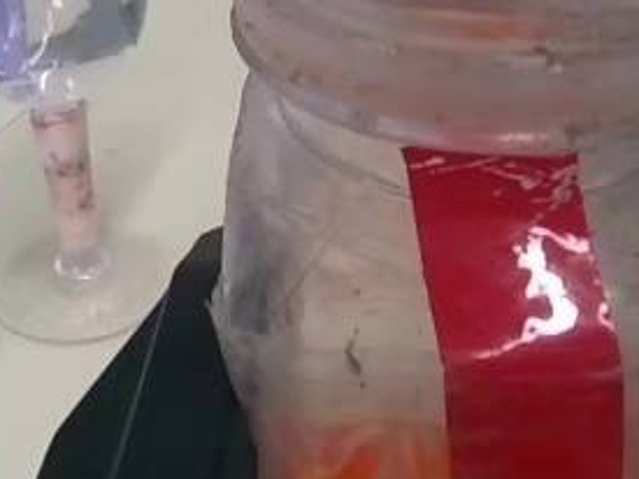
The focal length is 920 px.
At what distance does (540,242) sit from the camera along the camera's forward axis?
0.194ft

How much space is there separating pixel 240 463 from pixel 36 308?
28.5 centimetres

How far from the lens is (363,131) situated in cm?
6.1

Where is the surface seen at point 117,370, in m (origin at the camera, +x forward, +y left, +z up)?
(0.071, 0.015, -0.010)

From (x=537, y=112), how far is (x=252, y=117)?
0.87 inches

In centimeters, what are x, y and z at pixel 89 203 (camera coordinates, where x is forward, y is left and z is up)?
(32.1, 7.8, 1.3)

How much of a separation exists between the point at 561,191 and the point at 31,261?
12.56 inches

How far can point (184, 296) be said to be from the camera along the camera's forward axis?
0.250 feet

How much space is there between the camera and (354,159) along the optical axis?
2.45 inches

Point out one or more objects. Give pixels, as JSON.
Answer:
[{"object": "wine glass", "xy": [33, 36]}]

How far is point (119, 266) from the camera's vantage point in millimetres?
354

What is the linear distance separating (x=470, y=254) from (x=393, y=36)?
0.58 inches

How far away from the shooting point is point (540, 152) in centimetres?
5.9

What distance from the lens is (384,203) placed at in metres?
0.06

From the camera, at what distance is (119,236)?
0.37 m
